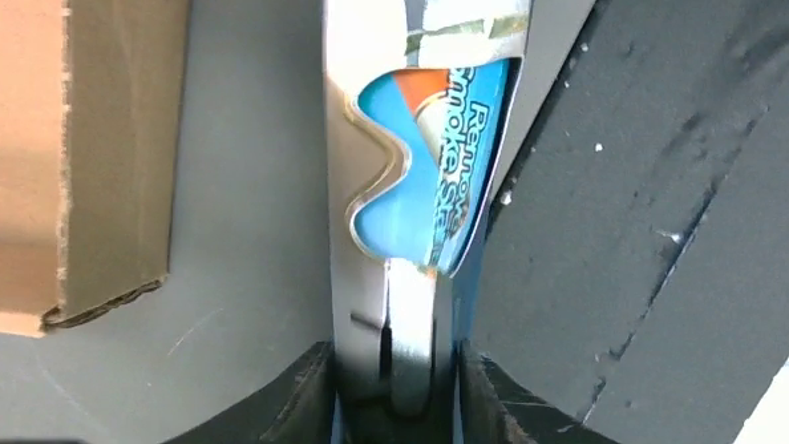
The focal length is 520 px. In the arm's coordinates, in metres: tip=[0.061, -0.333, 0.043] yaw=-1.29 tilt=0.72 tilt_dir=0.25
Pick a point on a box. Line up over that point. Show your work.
Box: at (73, 60)
Going straight down, the gripper lands at: (395, 354)
Offset right in the picture ≈ -0.066 m
Offset up in the picture ≈ 0.072 m
Picture right, in the arm's axes = (cos(yaw), sin(yaw)) = (cos(-1.29), sin(-1.29)) = (0.277, -0.961)
Picture up, in the arm's axes = (-sin(yaw), cos(yaw)) = (0.961, 0.277)
Move = offset right × picture right + offset up × picture up = -0.066 × (0.277, -0.961) + 0.072 × (0.961, 0.277) = (0.051, 0.083) m
Goal = tip + move = (0.061, -0.333) + (0.051, 0.083) = (0.112, -0.250) m
Distance to move = √(0.051² + 0.083²) = 0.097 m
Already lined up (within 0.02 m)? 0.097 ≥ 0.02, so no
